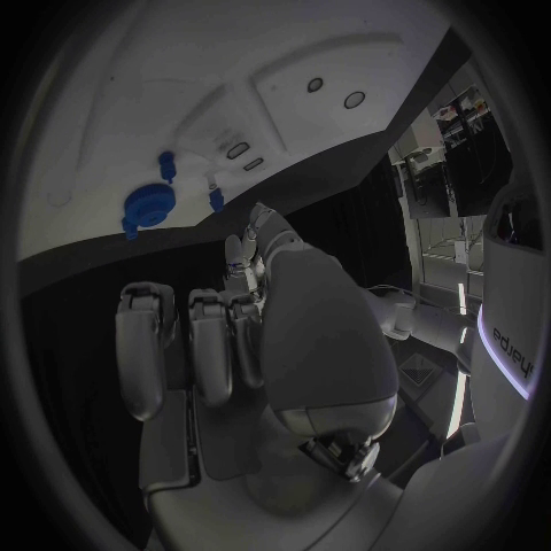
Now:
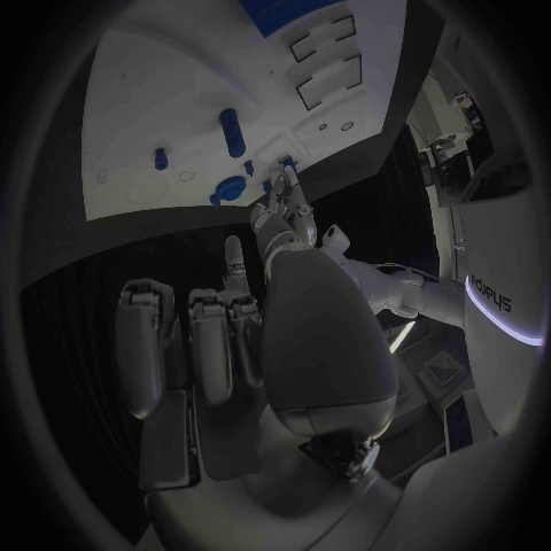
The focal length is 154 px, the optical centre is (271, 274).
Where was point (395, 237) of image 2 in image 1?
[368, 251]
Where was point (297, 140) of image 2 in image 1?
[263, 112]
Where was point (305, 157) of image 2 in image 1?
[277, 153]
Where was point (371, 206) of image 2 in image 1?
[343, 219]
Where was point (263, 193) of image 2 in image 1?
[211, 211]
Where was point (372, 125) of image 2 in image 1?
[383, 114]
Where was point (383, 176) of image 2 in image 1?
[357, 188]
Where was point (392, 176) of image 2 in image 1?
[365, 188]
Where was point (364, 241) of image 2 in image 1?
[336, 256]
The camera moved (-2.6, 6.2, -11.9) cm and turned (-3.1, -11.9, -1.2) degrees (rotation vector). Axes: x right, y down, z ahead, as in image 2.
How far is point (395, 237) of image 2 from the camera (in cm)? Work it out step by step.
Match in image 1: (368, 251)
Lens distortion: too large to triangulate
Depth by eye: about 105.5 cm
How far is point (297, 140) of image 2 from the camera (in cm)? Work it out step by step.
Match in image 1: (263, 112)
Lens distortion: too large to triangulate
Depth by eye: about 21.2 cm
